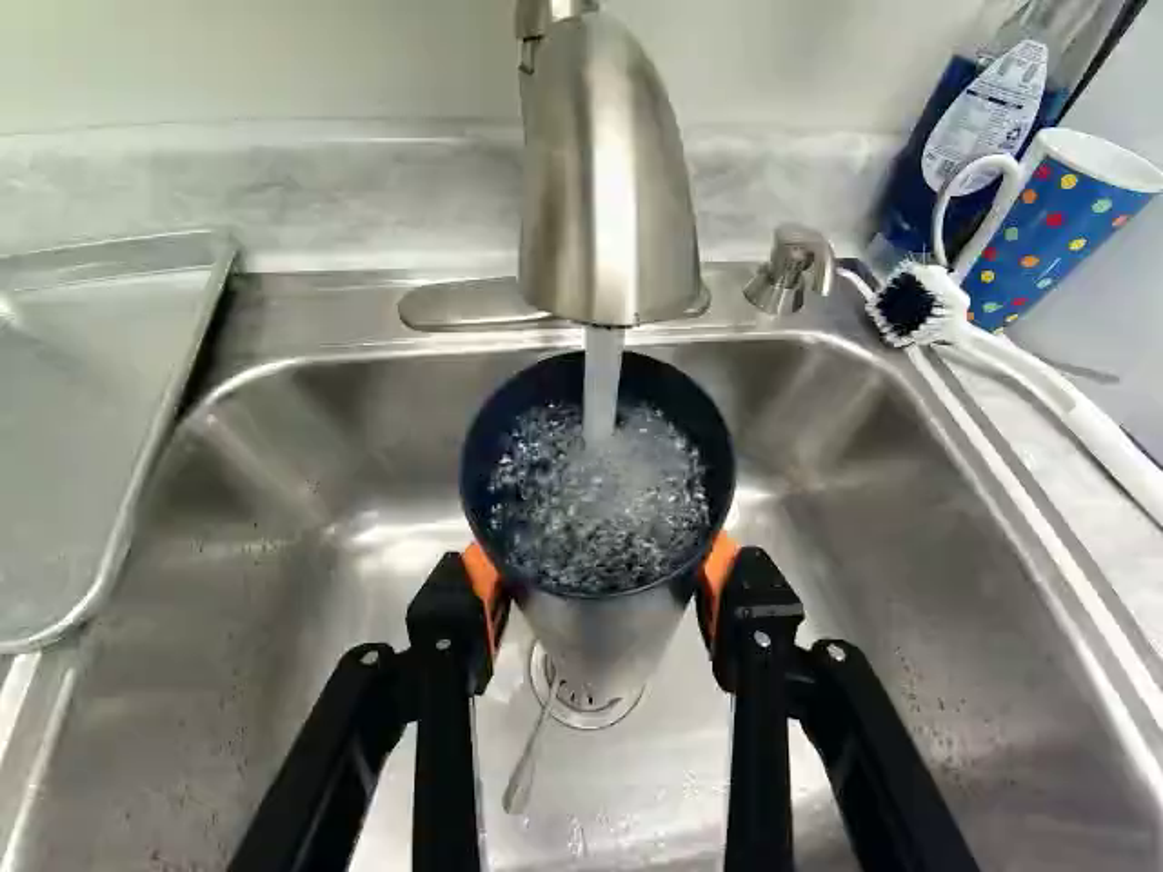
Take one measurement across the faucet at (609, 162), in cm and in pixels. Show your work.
Physical size ≈ 4.3 cm
Edges: (523, 163), (683, 162)
Apparent size = √((683 − 523)² + (163 − 162)²) = 160 px
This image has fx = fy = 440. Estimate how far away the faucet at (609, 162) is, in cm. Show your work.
Distance from the camera = focal length × physical size / apparent size = 440 × 4.3 / 160 = 11.8 cm
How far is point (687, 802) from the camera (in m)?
0.36
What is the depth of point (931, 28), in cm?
33.4
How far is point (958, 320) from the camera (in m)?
0.34
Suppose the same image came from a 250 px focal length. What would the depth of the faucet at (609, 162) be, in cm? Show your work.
Distance from the camera = focal length × physical size / apparent size = 250 × 4.3 / 160 = 6.7 cm
